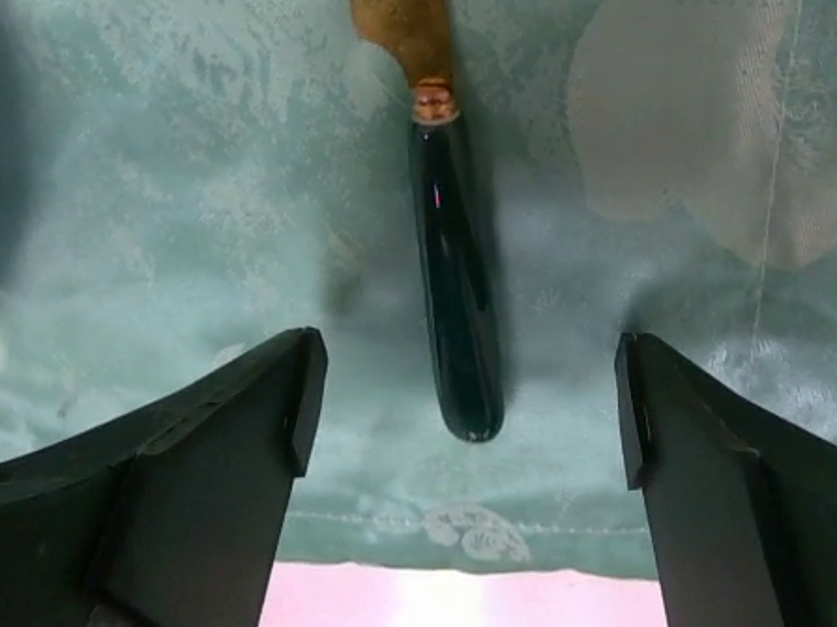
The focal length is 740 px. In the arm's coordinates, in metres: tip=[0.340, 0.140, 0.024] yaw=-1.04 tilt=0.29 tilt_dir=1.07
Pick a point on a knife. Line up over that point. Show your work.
Knife: at (452, 281)
Going straight down, the gripper lands at: (467, 347)
Error right in the image ≈ -0.003 m
Error up in the image ≈ 0.016 m
Image right, in the arm's axes = (cos(yaw), sin(yaw)) = (cos(-1.04), sin(-1.04)) = (0.506, -0.862)
Image up, in the arm's axes = (-sin(yaw), cos(yaw)) = (0.862, 0.506)
Move = error right · image right + error up · image up = -0.003 · (0.506, -0.862) + 0.016 · (0.862, 0.506) = (0.012, 0.011) m
New position = tip + move = (0.340, 0.140) + (0.012, 0.011) = (0.352, 0.151) m
Distance to move = √(0.012² + 0.011²) = 0.016 m
Lined up to begin with (within 0.02 m)? 0.016 < 0.02, so yes
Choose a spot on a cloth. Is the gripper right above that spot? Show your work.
Cloth: at (723, 36)
Going straight down, the gripper lands at: (467, 347)
Error right in the image ≈ 0.040 m
Error up in the image ≈ 0.064 m
Image right, in the arm's axes = (cos(yaw), sin(yaw)) = (cos(-1.04), sin(-1.04)) = (0.506, -0.862)
Image up, in the arm's axes = (-sin(yaw), cos(yaw)) = (0.862, 0.506)
Move = error right · image right + error up · image up = 0.040 · (0.506, -0.862) + 0.064 · (0.862, 0.506) = (0.075, -0.002) m
New position = tip + move = (0.340, 0.140) + (0.075, -0.002) = (0.415, 0.138) m
Distance to move = √(0.075² + (-0.002)²) = 0.075 m
Lined up (within 0.02 m)? 0.075 ≥ 0.02, so no
